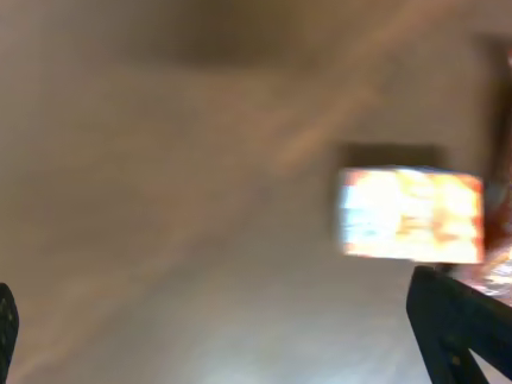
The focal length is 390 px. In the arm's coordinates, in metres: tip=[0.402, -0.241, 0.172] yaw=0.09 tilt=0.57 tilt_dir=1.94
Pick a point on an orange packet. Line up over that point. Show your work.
Orange packet: at (410, 213)
Where the gripper would land: (246, 248)
Offset right in the image: about 0.100 m
Offset up in the image: about 0.025 m
Image right, in the arm's axes = (cos(yaw), sin(yaw)) = (cos(0.09), sin(0.09)) = (0.996, 0.090)
Image up, in the arm's axes = (-sin(yaw), cos(yaw)) = (-0.090, 0.996)
Move = offset right * image right + offset up * image up = 0.100 * (0.996, 0.090) + 0.025 * (-0.090, 0.996) = (0.097, 0.034) m
Target = tip + move = (0.402, -0.241) + (0.097, 0.034) = (0.499, -0.207) m
Length of the move = sqrt(0.097^2 + 0.034^2) = 0.103 m
Lined up before the move (within 0.02 m)? 0.103 >= 0.02, so no
